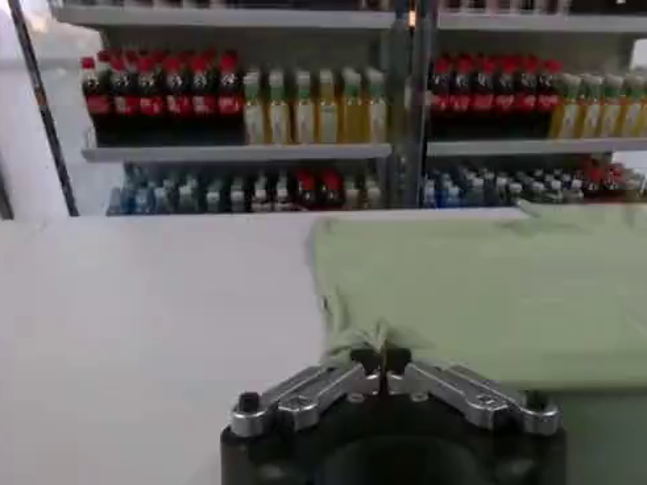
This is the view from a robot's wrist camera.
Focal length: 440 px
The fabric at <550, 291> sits 45.6 cm from the camera.
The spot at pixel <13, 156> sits 191.9 cm from the camera.
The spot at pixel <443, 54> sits 147.0 cm from the camera.
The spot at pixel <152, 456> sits 28.7 cm from the camera.
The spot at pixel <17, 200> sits 198.9 cm from the camera.
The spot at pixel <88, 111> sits 125.3 cm from the camera.
